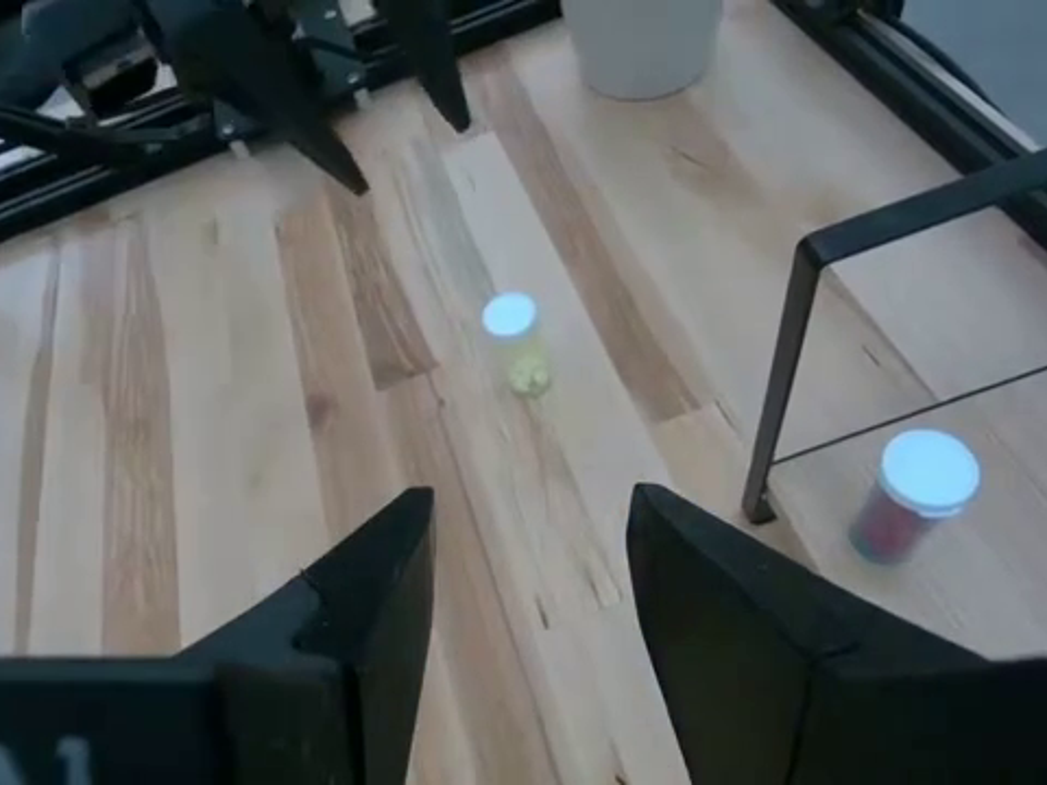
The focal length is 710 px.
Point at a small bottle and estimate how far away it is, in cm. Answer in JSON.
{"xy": [930, 472], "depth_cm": 21.7}
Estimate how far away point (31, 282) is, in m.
0.553
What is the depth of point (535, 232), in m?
0.454
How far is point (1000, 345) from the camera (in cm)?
34.3
